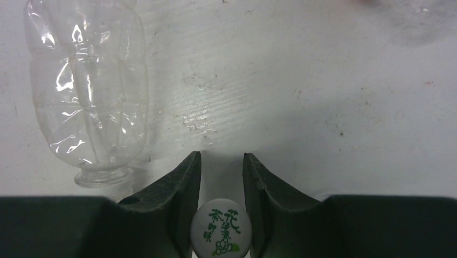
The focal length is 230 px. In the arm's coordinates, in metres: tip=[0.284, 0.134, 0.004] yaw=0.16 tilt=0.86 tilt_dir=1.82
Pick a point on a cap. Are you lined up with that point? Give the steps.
Cap: pixel (221, 227)
Going straight down, the gripper lands at: (222, 156)
Gap right in the picture: about 0.006 m
Gap up in the picture: about -0.018 m
Picture right, in the arm's axes = (cos(yaw), sin(yaw)) = (cos(0.16), sin(0.16)) = (0.987, 0.159)
Picture up, in the arm's axes = (-sin(yaw), cos(yaw)) = (-0.159, 0.987)
Move = gap right * picture right + gap up * picture up = 0.006 * (0.987, 0.159) + (-0.018) * (-0.159, 0.987) = (0.009, -0.017) m
New position = tip + move = (0.284, 0.134) + (0.009, -0.017) = (0.293, 0.117) m
Length of the move = sqrt(0.009^2 + (-0.017)^2) = 0.019 m
Lined up (within 0.02 m)? 0.019 < 0.02, so yes
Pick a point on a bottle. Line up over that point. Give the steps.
Bottle: pixel (97, 97)
Going straight down, the gripper lands at: (222, 156)
Gap right in the picture: about -0.066 m
Gap up in the picture: about 0.036 m
Picture right, in the arm's axes = (cos(yaw), sin(yaw)) = (cos(0.16), sin(0.16)) = (0.987, 0.159)
Picture up, in the arm's axes = (-sin(yaw), cos(yaw)) = (-0.159, 0.987)
Move = gap right * picture right + gap up * picture up = -0.066 * (0.987, 0.159) + 0.036 * (-0.159, 0.987) = (-0.071, 0.025) m
New position = tip + move = (0.284, 0.134) + (-0.071, 0.025) = (0.213, 0.159) m
Length of the move = sqrt((-0.071)^2 + 0.025^2) = 0.075 m
Lined up before moving (within 0.02 m)? 0.075 >= 0.02, so no
